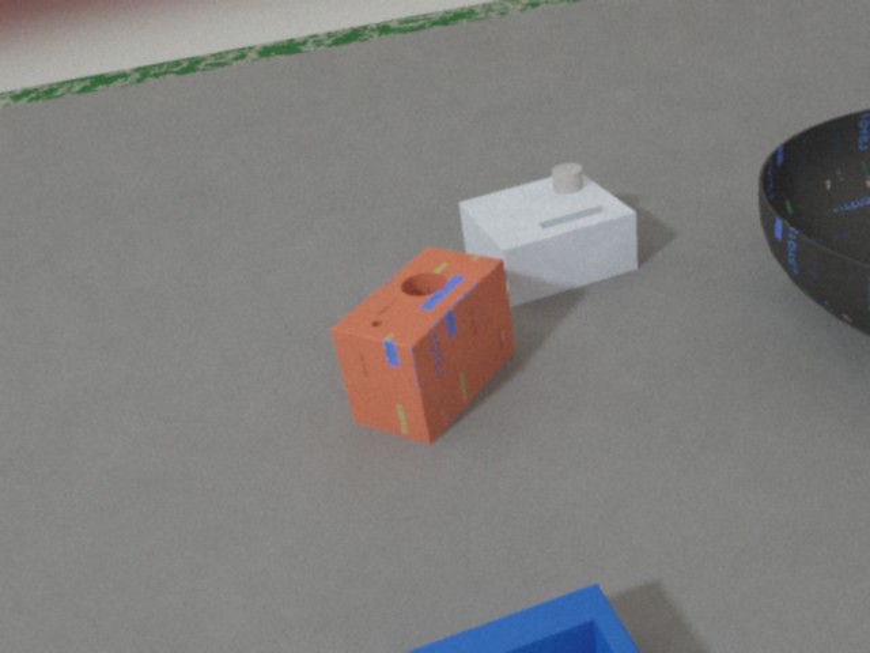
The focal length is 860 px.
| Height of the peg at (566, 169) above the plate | 1.0 cm |
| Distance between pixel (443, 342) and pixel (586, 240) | 10.6 cm |
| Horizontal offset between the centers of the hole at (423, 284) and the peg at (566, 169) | 12.1 cm |
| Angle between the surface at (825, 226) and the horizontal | 37 deg |
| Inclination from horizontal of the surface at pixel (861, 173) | 57 deg |
